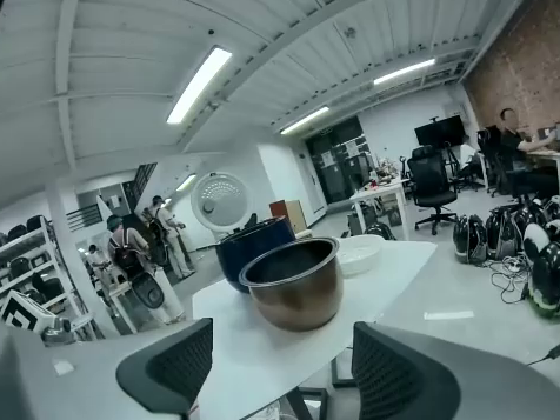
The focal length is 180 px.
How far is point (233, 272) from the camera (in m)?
0.555
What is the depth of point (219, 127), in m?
3.138
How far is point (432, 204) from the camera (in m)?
1.861
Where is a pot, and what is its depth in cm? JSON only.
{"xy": [293, 282], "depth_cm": 31.0}
